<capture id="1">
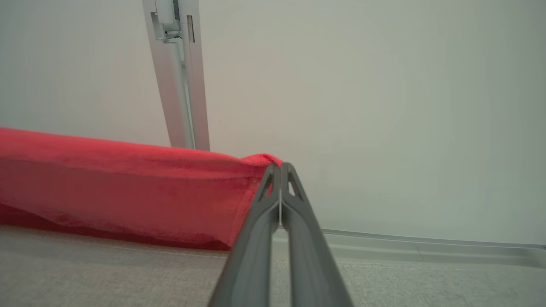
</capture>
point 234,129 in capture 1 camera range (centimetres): 39.9
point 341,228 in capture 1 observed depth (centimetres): 52.9
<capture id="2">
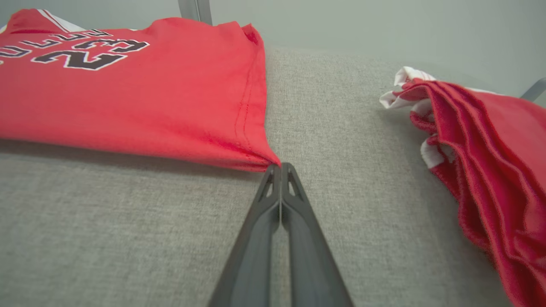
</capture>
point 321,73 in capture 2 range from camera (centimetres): 21.2
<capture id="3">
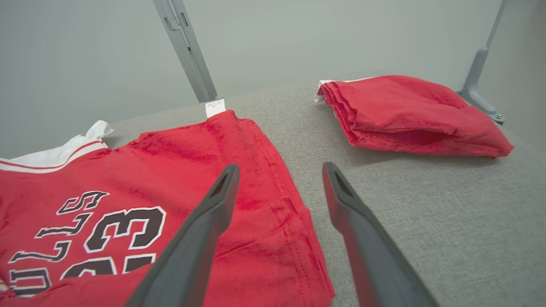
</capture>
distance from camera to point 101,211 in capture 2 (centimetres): 10.2
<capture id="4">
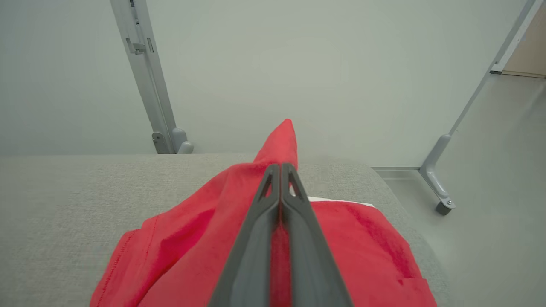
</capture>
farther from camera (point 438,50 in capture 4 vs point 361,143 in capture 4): point 361,143 in capture 4
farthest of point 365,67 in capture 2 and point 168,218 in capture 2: point 365,67 in capture 2
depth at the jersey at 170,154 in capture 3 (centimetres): 27.3
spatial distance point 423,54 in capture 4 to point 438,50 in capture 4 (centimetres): 4.5
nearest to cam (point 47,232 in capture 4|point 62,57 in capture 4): point 47,232 in capture 4
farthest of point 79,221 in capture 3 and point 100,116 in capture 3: point 100,116 in capture 3
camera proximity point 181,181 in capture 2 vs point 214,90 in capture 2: point 181,181 in capture 2
